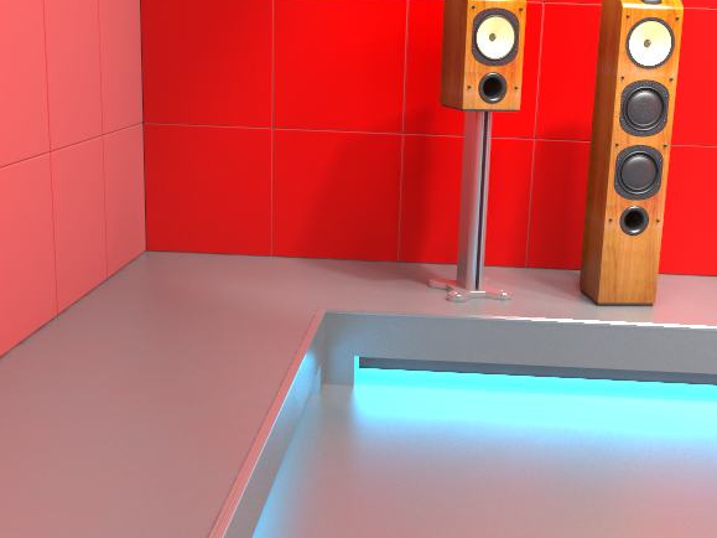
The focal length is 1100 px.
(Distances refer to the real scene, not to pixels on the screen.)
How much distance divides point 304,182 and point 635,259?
133 cm

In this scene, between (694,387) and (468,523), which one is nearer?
(468,523)

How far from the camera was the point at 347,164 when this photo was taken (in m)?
4.24

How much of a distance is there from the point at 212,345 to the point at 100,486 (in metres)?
0.99

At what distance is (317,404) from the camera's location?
11.2ft

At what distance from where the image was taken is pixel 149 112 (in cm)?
426

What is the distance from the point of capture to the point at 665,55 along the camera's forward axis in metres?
3.54

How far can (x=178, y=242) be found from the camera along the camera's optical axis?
14.3ft

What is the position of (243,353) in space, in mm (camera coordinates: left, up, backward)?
(320, -237, -3074)

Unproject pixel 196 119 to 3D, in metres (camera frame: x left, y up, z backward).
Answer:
(0.62, 0.57, -4.25)

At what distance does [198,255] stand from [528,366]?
1389 mm

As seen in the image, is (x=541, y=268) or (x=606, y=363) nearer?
(x=606, y=363)

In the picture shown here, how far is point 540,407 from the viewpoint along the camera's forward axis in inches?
135

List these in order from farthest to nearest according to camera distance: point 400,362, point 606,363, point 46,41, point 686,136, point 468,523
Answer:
point 686,136 > point 400,362 > point 606,363 > point 46,41 > point 468,523

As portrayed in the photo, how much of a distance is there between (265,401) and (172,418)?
24 centimetres

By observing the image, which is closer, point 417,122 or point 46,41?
point 46,41

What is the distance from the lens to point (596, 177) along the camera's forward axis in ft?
12.3

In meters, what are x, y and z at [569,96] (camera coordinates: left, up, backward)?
(-0.79, 0.65, -4.11)

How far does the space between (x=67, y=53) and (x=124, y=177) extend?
0.72m

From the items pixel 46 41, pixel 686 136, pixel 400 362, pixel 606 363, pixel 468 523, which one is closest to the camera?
pixel 468 523

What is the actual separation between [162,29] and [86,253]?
1.01 m

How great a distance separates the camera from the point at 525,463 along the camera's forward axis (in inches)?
118

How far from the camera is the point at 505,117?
13.6 ft
